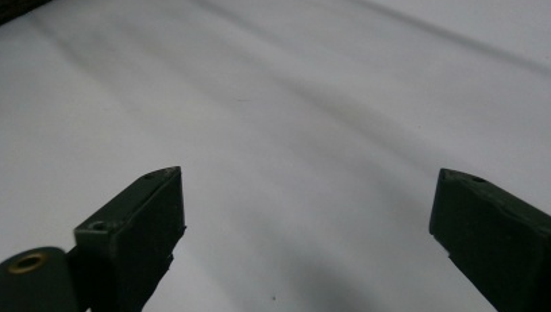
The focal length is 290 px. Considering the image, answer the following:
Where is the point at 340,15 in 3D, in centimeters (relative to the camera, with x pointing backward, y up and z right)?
(-25.9, 12.4, 5.8)

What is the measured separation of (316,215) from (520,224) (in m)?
0.106

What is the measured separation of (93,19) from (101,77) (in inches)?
3.80

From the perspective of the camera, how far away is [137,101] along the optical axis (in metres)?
0.226

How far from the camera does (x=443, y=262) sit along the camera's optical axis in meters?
0.142

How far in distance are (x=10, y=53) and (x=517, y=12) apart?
45.0cm

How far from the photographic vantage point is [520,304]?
0.205 ft

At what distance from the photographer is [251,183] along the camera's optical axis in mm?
177

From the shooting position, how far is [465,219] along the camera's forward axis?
0.077 m

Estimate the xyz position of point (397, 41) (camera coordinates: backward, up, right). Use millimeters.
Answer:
(-233, 92, 98)

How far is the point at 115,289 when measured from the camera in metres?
0.061

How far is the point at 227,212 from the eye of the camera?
0.552ft

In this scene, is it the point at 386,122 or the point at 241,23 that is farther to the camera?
the point at 241,23

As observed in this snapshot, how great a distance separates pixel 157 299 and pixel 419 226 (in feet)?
0.457

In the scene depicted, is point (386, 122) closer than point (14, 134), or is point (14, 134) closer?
point (386, 122)

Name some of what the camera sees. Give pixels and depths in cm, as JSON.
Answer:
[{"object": "white table cover", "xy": [316, 118], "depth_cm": 19.9}]

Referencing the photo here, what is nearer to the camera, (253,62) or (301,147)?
(301,147)

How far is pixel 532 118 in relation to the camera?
0.180 meters
